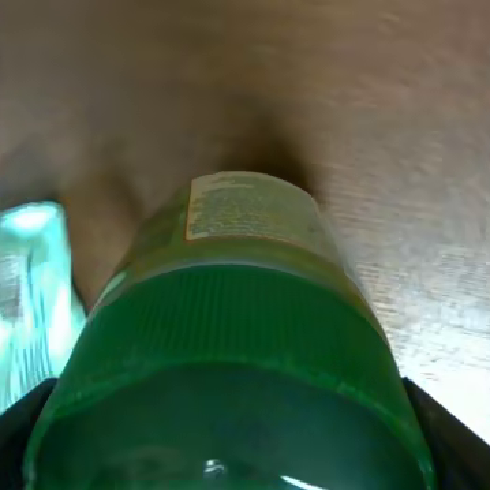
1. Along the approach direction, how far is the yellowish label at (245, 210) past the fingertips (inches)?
0.9 in
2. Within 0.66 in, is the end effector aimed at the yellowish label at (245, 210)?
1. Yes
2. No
2
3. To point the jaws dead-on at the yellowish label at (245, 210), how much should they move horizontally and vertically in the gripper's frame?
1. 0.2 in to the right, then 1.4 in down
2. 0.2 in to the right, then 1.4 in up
2
